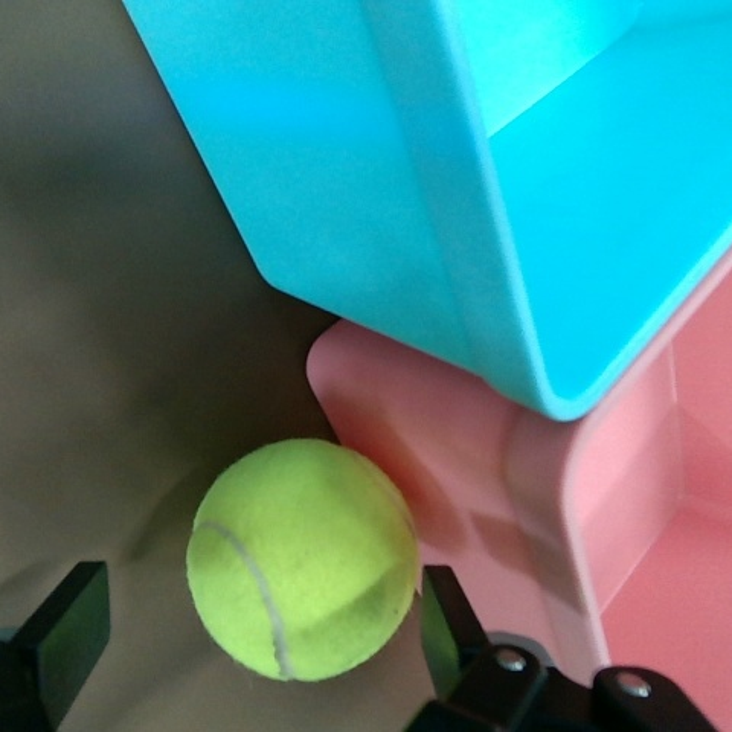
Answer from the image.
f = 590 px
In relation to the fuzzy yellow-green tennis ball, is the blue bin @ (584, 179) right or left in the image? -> right
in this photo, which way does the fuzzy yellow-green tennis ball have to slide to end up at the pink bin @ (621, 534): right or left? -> right
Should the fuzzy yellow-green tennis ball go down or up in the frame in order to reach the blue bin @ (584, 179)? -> up
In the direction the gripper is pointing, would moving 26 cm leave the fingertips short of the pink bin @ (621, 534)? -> no
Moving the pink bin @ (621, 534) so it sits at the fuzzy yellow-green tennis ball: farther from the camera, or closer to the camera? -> closer
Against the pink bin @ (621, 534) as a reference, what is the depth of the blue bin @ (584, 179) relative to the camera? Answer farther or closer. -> closer
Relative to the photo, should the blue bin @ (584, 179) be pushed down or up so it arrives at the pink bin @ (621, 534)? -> down
